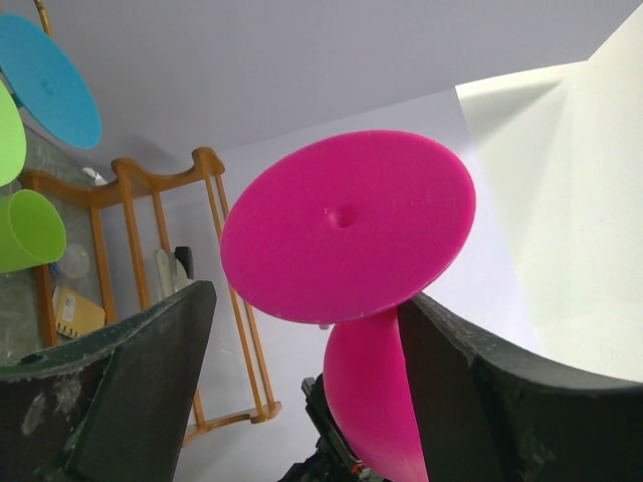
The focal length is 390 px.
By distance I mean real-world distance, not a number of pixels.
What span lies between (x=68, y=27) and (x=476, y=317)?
2.972 feet

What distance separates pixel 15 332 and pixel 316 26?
0.663 m

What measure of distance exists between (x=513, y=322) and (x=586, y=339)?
0.185 meters

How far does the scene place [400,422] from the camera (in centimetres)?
16.3

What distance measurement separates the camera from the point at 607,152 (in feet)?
3.158

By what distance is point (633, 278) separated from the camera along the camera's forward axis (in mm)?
917

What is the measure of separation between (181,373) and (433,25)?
793 millimetres

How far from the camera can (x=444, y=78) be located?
897 mm

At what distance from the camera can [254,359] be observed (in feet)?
2.370

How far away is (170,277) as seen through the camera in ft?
2.382

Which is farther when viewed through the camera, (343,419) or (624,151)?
(624,151)

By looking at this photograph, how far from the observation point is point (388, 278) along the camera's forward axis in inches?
4.38

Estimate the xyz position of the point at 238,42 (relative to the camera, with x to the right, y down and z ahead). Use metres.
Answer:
(-0.136, -0.335, 0.650)

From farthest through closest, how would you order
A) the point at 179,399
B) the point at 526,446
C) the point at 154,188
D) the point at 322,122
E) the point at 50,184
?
1. the point at 322,122
2. the point at 154,188
3. the point at 50,184
4. the point at 179,399
5. the point at 526,446

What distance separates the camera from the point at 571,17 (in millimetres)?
796

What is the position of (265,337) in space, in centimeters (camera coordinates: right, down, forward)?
(-11.6, 19.9, 83.3)

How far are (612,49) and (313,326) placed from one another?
102.5 centimetres

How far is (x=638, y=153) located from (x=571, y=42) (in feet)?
1.070

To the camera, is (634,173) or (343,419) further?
(634,173)

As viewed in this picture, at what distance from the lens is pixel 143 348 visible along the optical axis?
93 millimetres

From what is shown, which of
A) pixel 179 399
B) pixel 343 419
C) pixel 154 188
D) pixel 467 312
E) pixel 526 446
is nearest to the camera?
pixel 526 446

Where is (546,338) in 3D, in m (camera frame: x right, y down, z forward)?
(0.518, 0.219, 0.895)

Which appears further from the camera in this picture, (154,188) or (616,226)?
(616,226)
